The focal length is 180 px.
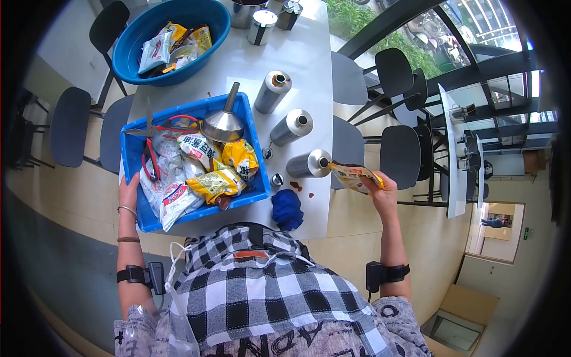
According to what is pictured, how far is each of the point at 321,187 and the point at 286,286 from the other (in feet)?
1.416

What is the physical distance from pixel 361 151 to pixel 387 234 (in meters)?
0.781

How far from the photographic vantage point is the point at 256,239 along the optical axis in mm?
344

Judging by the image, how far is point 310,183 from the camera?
59.2 centimetres

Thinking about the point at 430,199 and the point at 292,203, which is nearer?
the point at 292,203

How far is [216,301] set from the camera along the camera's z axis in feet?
0.484

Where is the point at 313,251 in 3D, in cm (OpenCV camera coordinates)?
(28.5, 74.5, 176.5)

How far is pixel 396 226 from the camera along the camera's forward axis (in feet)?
1.075

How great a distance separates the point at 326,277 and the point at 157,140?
18.84 inches

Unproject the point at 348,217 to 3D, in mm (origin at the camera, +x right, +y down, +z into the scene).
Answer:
(554, 332, 1510)

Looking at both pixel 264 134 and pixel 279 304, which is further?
pixel 264 134

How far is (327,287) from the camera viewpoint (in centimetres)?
19.2

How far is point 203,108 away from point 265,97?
0.161 metres

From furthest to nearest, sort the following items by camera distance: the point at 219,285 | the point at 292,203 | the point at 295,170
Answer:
1. the point at 295,170
2. the point at 292,203
3. the point at 219,285

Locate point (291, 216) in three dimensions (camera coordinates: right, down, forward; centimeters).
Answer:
(1.6, 10.6, 51.1)

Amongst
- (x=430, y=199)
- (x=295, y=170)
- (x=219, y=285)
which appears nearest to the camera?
(x=219, y=285)

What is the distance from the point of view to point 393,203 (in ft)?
1.094

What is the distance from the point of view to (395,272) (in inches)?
11.95

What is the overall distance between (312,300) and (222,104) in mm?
430

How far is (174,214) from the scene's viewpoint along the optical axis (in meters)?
0.338

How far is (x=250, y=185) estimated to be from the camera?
1.599 ft

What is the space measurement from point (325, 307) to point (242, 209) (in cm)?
38.6
